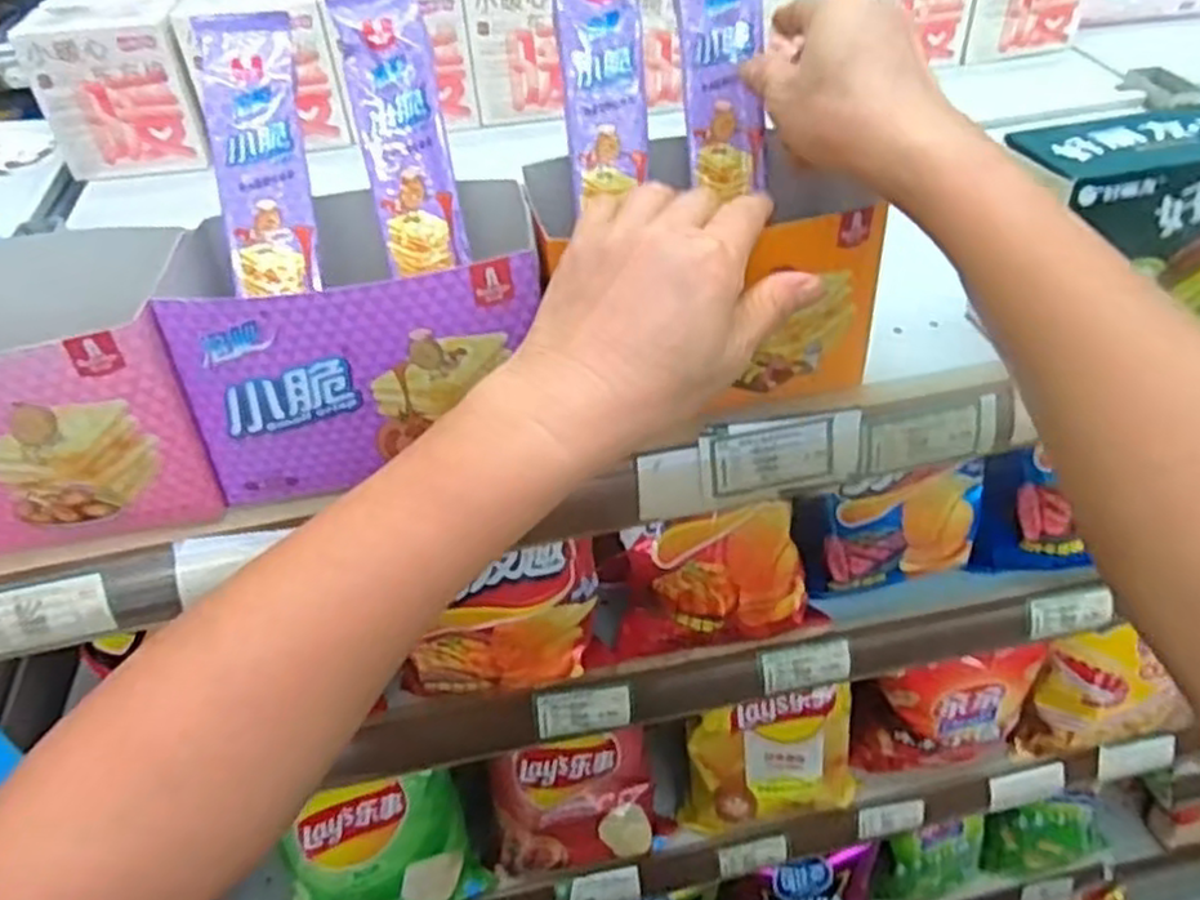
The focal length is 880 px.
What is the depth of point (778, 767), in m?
0.70
